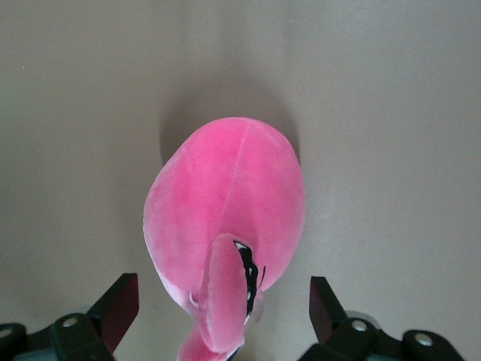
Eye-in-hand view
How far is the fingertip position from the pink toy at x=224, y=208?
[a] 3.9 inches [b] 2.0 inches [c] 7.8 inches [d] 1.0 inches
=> [b]
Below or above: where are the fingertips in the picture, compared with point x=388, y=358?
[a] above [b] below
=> [a]
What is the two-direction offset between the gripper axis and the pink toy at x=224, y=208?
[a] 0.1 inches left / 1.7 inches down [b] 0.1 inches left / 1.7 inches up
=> [b]
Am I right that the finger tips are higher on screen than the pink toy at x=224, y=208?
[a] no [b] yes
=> [a]
